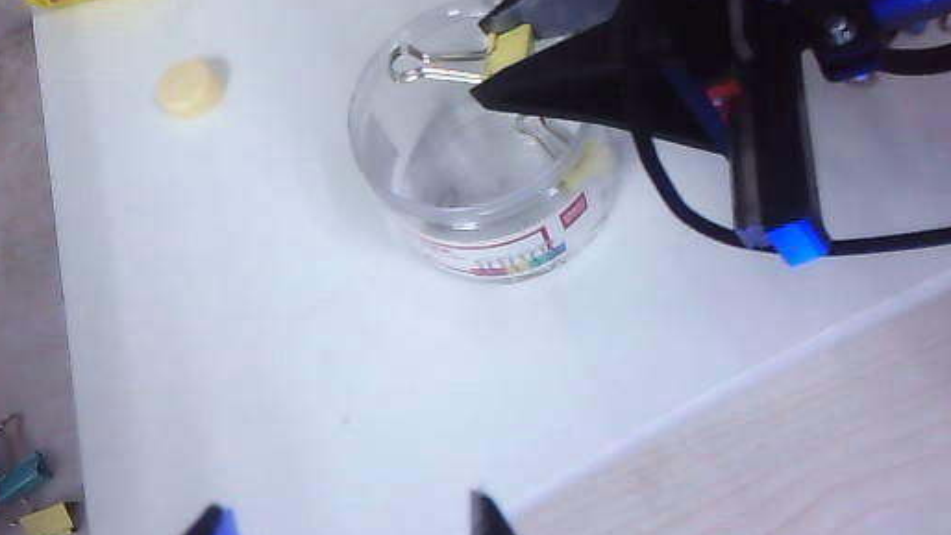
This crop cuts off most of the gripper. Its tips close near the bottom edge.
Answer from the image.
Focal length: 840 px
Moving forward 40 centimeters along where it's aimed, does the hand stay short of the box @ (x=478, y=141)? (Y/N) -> N
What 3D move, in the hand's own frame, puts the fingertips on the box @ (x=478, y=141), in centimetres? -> right: 3 centimeters / down: 9 centimeters / forward: 29 centimeters
